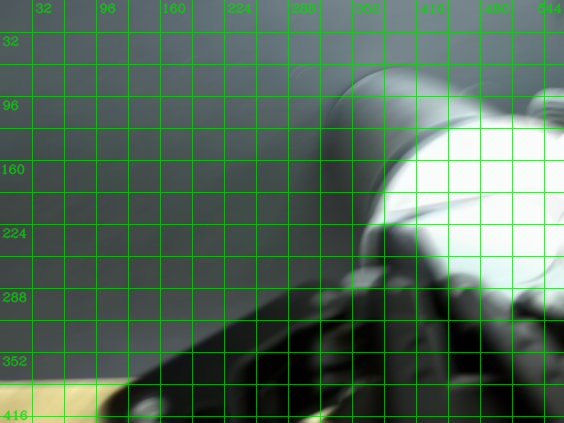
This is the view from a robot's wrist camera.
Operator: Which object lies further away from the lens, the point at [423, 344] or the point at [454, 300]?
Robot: point at [454, 300]
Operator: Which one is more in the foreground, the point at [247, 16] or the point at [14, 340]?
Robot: point at [247, 16]
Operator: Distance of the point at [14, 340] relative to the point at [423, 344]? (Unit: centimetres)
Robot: 47.6
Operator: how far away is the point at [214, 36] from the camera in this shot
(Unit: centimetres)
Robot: 39.7
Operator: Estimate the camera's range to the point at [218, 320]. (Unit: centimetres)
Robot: 47.2
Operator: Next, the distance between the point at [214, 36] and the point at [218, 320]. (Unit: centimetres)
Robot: 24.0
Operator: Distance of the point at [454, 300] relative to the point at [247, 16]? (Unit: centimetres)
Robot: 32.5
